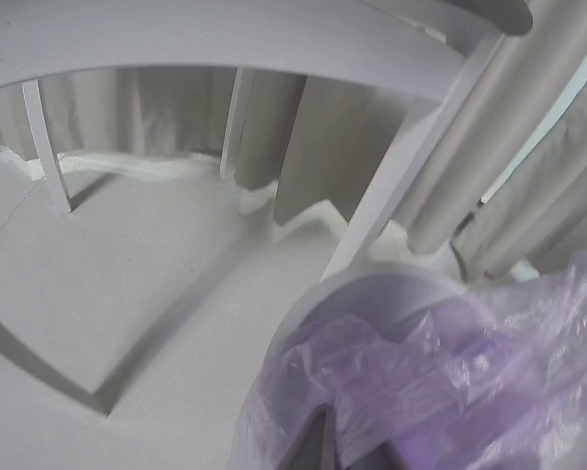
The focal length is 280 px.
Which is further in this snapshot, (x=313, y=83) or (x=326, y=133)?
(x=326, y=133)

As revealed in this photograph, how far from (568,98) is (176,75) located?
2.274 feet

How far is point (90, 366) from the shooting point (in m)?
0.301

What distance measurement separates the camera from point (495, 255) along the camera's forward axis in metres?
0.549

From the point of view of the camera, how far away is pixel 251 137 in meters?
0.490

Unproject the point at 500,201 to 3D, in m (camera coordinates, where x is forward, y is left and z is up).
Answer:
(0.466, -0.410, 0.076)

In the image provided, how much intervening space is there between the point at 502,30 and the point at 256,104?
0.388 m

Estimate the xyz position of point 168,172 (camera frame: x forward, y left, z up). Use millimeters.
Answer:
(585, 271, 136)

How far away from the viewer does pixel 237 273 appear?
45.5 centimetres

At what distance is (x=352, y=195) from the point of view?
52.8 cm

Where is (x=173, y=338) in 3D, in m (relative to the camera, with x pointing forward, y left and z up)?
(0.357, 0.168, -0.137)

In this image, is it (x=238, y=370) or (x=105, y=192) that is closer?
(x=238, y=370)

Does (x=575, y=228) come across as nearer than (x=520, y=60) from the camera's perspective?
No

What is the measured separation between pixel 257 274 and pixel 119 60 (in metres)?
0.403

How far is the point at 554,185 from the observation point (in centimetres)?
35.2

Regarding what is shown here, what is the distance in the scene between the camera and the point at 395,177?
0.230 metres

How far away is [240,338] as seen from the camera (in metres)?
0.378

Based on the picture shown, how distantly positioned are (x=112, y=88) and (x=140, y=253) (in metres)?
0.313

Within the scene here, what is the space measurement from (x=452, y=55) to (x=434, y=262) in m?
0.573

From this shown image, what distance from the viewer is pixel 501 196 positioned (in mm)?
463

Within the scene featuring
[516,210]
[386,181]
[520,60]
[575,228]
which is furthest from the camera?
[575,228]

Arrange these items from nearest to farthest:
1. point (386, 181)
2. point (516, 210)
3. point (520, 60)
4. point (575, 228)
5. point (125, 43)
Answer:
1. point (125, 43)
2. point (386, 181)
3. point (520, 60)
4. point (516, 210)
5. point (575, 228)
